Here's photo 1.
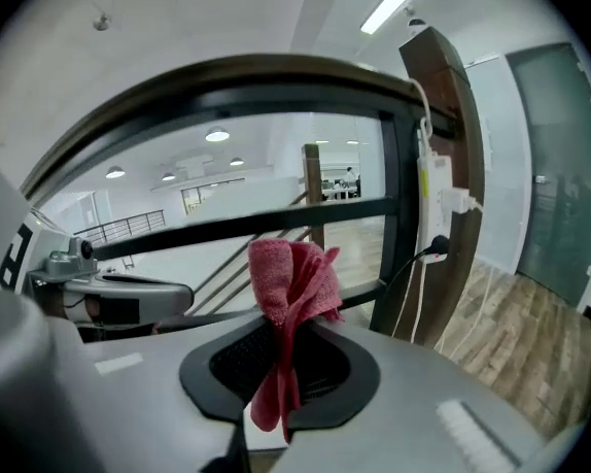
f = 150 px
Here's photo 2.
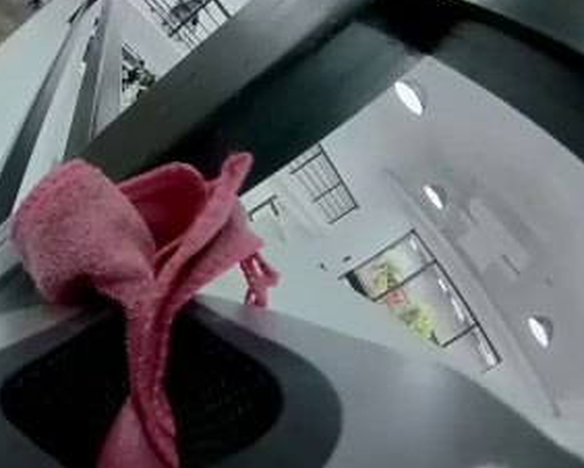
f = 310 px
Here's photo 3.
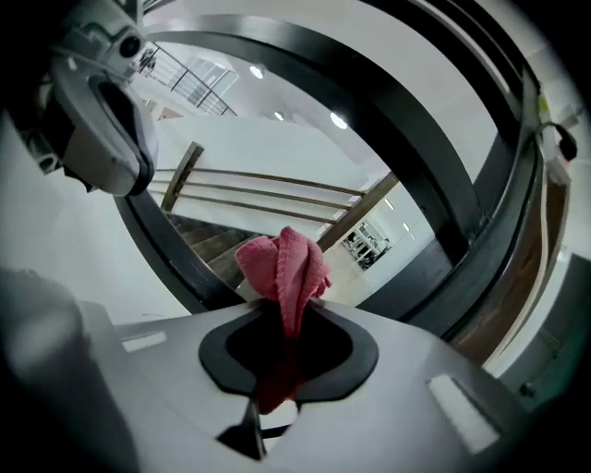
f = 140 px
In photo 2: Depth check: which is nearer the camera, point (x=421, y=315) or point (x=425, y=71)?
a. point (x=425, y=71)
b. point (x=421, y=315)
a
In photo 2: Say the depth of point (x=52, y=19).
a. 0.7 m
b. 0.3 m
a
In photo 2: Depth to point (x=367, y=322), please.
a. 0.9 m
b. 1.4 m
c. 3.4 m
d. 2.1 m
b
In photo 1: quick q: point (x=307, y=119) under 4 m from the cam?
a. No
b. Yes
b
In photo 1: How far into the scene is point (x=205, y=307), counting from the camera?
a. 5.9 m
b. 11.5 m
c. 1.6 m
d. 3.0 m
c
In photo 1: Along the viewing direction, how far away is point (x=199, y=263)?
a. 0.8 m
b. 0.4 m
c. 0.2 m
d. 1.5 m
d
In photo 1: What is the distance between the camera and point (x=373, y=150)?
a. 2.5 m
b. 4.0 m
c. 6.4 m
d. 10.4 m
a
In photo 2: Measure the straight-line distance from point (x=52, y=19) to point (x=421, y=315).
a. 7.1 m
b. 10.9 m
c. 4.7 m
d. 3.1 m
a
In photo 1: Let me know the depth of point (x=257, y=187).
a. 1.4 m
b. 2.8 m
a
